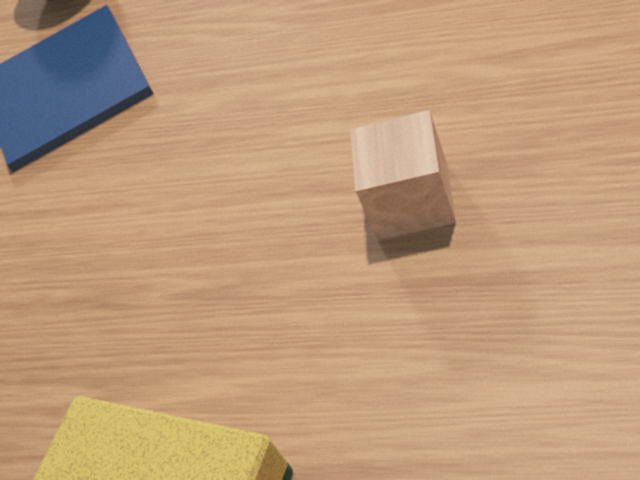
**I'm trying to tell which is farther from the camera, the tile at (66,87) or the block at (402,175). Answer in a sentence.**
Seen from the camera, of the tile at (66,87) and the block at (402,175) the further one is the tile.

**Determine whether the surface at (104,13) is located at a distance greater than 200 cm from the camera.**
No

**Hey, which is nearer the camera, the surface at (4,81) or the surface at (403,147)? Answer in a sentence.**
From the camera's viewpoint, the closer of the surface at (4,81) and the surface at (403,147) is the surface at (403,147).

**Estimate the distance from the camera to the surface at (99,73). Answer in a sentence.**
In this image, the depth of the surface at (99,73) is roughly 58.5 cm.

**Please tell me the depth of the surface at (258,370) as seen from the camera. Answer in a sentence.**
The surface at (258,370) has a depth from the camera of 44.2 cm.

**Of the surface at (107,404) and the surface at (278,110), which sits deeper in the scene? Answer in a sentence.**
Of the surface at (107,404) and the surface at (278,110), the one farther from the camera is the surface at (278,110).

